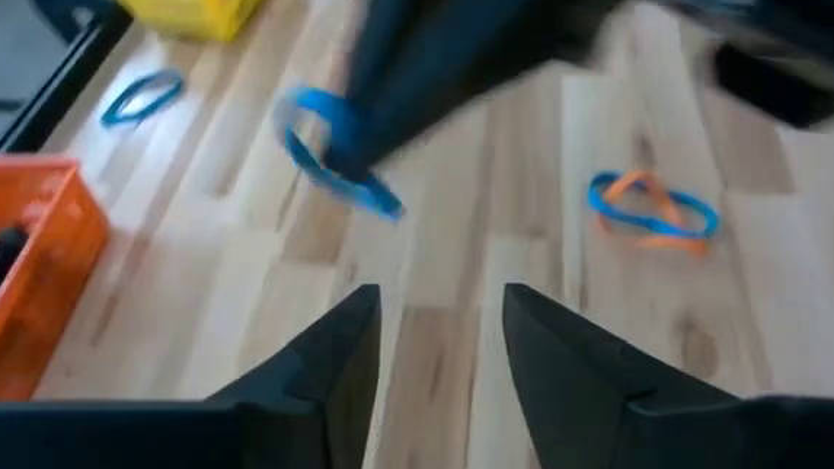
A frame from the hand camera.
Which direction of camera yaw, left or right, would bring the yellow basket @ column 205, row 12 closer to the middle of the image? left
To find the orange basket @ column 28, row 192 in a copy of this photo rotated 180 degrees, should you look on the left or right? right
